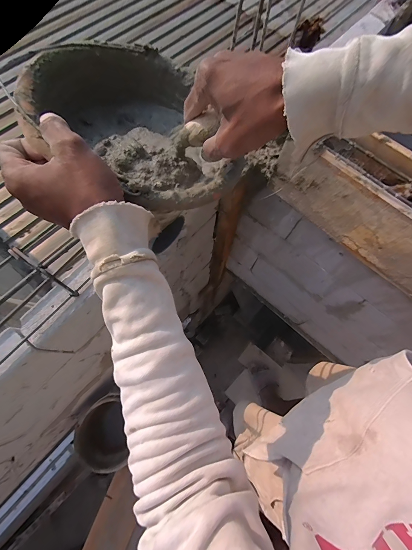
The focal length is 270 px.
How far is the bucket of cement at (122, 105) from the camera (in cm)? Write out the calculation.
Endpoints: (27, 64), (238, 179)
True size ≈ 29.7 cm
Size in the image = √((238 - 27)² + (179 - 64)²) = 240 px
Distance = focal length × true size / size in the image = 270 × 29.7 / 240 = 33.4 cm
